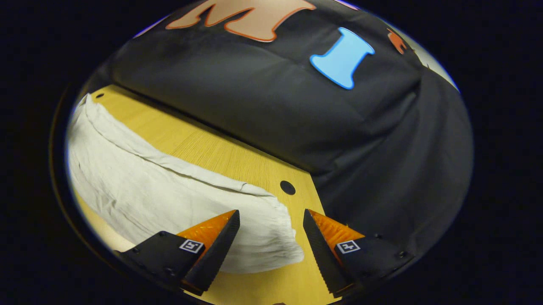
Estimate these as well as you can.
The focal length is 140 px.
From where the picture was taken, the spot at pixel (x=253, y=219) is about 8.9 inches away.
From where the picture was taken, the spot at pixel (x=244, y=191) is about 10.3 inches away.
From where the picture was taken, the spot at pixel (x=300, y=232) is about 10.4 inches away.
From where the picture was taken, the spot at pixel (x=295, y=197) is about 15.0 inches away.
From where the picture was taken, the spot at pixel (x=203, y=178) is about 9.2 inches away.
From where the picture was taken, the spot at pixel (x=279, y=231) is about 8.9 inches away.
